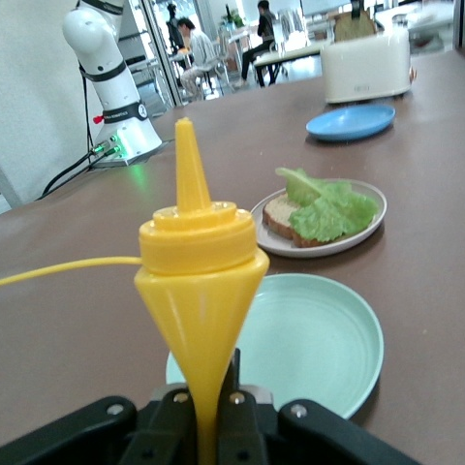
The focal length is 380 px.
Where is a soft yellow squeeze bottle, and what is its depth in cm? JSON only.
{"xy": [201, 273], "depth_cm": 10.8}
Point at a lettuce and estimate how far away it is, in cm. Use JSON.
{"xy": [332, 212], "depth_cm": 49.0}
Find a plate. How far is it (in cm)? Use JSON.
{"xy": [311, 339], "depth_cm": 35.9}
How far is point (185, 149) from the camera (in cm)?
11.7
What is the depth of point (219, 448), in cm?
8.9
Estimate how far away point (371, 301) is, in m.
0.391
